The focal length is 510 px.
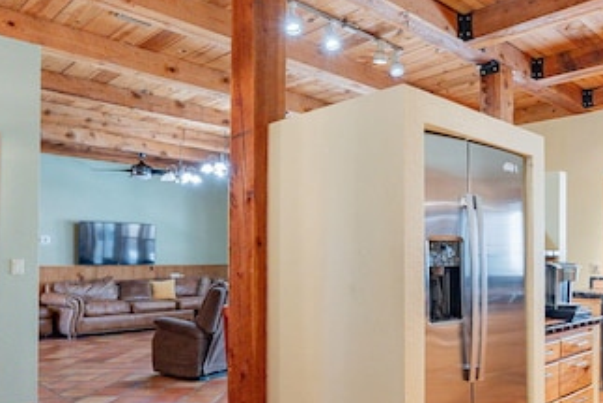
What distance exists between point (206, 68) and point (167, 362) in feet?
9.29

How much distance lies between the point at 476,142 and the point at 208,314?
3.52 meters

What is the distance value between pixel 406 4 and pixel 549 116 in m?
2.98

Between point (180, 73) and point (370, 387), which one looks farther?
point (180, 73)

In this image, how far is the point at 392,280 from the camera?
6.08 ft

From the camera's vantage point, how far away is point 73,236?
923cm

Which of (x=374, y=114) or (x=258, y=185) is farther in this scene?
(x=258, y=185)

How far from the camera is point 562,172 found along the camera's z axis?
4.75 metres

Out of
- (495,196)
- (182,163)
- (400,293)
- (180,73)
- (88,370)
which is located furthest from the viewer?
(182,163)

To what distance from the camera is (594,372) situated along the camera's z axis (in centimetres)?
302

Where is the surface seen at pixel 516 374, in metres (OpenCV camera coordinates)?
(1.04, 0.84, 2.27)

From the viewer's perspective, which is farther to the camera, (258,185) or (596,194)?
(596,194)

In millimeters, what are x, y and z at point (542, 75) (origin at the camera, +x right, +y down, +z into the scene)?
(2103, -1096, 4245)

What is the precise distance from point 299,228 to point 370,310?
0.57 m

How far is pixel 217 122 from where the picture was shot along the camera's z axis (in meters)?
6.42

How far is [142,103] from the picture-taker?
586 cm

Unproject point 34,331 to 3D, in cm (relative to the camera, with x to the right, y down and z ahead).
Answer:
(-187, 97, 410)

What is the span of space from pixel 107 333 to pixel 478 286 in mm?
7267

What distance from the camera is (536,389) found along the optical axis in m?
2.34

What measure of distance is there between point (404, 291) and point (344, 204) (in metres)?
0.47

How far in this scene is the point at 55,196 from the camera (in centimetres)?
918

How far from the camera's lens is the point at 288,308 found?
7.77 feet

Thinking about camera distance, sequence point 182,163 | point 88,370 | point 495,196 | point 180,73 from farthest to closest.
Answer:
point 182,163
point 88,370
point 180,73
point 495,196
